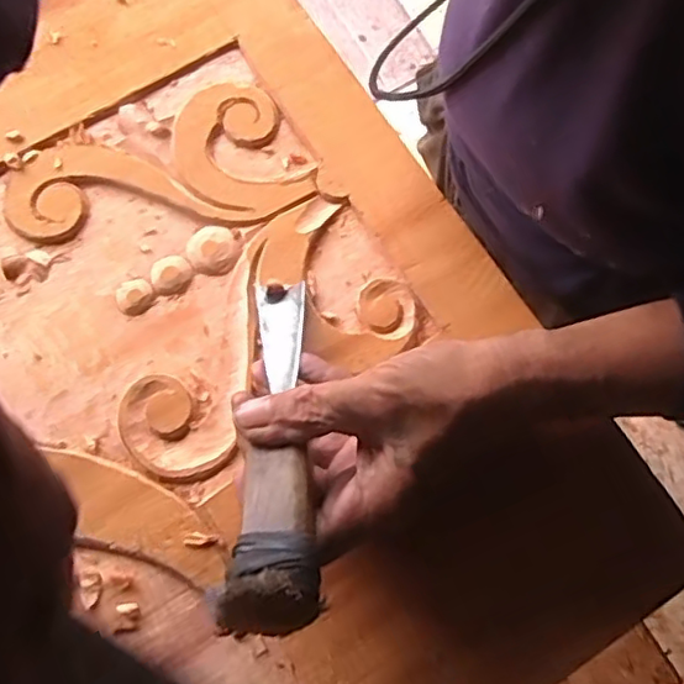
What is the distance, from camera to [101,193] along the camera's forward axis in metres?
0.42

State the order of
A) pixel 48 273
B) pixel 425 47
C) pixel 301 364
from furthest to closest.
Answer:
1. pixel 425 47
2. pixel 48 273
3. pixel 301 364

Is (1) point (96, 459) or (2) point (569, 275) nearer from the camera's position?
(1) point (96, 459)

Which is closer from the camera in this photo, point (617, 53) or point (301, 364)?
point (617, 53)

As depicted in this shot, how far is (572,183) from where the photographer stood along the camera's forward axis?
1.077 ft

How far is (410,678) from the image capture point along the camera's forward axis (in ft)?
1.16

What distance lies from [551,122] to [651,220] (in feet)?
0.21

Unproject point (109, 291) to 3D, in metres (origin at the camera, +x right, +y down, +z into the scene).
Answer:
(-0.133, -0.029, 0.404)

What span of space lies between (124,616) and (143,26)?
34.8cm

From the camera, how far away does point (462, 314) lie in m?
0.40

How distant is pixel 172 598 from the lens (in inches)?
14.35

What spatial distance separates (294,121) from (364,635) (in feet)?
0.97

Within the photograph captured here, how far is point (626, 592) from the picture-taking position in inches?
14.16

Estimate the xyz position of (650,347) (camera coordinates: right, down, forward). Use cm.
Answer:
(13.9, 0.3, 32.0)

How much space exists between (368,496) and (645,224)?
177mm

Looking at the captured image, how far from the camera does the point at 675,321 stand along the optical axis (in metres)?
0.33

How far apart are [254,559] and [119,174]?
25.0cm

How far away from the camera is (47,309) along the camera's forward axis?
0.40 m

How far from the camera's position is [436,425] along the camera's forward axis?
1.008 feet

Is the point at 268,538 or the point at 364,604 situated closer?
the point at 268,538

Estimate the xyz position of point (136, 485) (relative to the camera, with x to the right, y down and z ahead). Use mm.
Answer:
(-109, 76, 374)

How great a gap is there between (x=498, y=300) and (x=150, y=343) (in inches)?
7.81

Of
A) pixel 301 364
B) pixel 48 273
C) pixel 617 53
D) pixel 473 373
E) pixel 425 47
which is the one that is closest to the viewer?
pixel 617 53
